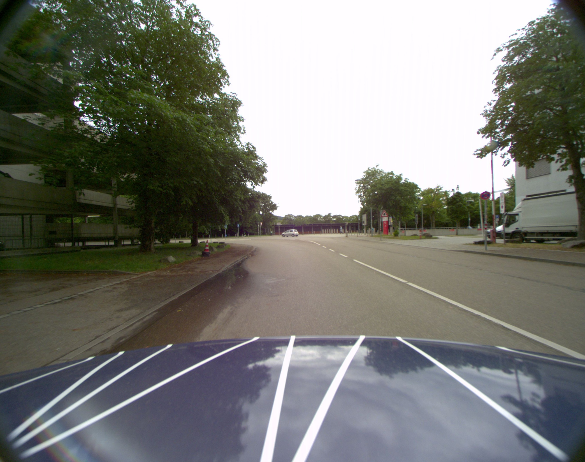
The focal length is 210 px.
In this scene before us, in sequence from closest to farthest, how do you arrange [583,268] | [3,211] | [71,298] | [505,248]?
1. [71,298]
2. [583,268]
3. [3,211]
4. [505,248]

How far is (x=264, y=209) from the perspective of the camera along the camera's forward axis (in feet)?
200

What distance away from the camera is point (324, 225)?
67589mm

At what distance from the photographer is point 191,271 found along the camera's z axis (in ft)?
28.8

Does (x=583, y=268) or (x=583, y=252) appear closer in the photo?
(x=583, y=268)

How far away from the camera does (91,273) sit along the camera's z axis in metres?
7.43

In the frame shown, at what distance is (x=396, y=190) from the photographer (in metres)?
23.7

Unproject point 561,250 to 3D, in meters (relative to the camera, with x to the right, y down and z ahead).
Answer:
(12.20, 0.81, 9.35)

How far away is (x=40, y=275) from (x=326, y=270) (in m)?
10.3

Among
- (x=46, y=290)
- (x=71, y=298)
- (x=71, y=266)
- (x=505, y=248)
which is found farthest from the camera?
(x=505, y=248)

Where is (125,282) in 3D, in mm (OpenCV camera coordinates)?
(-5520, 1617, 6748)

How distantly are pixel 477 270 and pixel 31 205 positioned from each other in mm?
19006

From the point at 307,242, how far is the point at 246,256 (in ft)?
39.5

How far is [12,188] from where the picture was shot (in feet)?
29.5

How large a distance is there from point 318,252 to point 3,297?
1299cm

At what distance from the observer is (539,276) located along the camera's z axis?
604cm

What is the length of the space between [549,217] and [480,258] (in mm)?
10480

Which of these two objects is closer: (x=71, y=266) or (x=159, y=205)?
(x=71, y=266)

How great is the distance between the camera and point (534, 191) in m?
23.4

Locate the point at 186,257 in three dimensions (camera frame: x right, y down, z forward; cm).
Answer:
(-654, 146, 1259)

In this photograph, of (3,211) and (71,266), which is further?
(3,211)

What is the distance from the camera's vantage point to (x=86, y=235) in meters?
17.1

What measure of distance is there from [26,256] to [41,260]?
0.75 metres
